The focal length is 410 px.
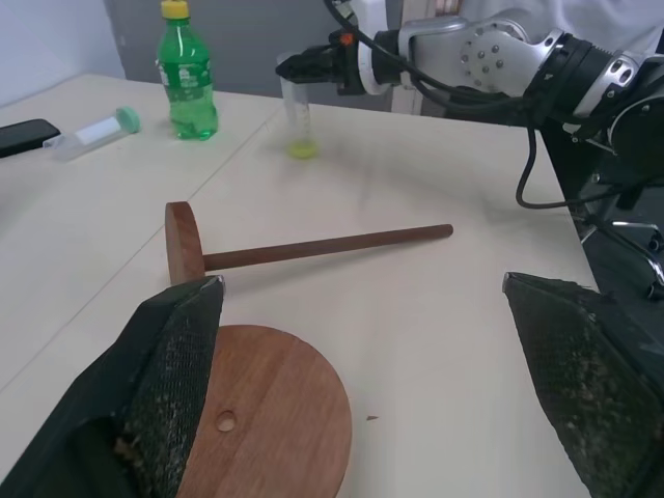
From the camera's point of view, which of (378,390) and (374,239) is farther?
(374,239)

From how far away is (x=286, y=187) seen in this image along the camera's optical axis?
0.455 meters

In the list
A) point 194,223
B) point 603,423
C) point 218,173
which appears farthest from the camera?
point 218,173

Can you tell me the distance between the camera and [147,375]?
6.1 cm

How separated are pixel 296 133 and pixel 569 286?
0.451 metres

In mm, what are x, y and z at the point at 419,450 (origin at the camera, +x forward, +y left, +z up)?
(230, -47, -112)

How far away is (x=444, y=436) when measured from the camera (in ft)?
0.778

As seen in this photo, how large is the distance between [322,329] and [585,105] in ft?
0.850

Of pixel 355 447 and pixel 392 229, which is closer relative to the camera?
pixel 355 447

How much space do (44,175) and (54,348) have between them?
0.912 ft

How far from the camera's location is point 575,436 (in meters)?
0.074

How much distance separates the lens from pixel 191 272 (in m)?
0.238

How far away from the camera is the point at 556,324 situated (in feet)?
0.259

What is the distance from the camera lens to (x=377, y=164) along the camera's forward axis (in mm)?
498

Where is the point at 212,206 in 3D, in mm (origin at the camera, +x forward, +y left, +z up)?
(421, 127, 47)

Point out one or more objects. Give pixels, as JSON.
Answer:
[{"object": "clear plastic tube", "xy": [298, 115]}]

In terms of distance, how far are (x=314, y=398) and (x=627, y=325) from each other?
199 mm

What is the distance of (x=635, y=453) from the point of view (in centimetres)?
6.0
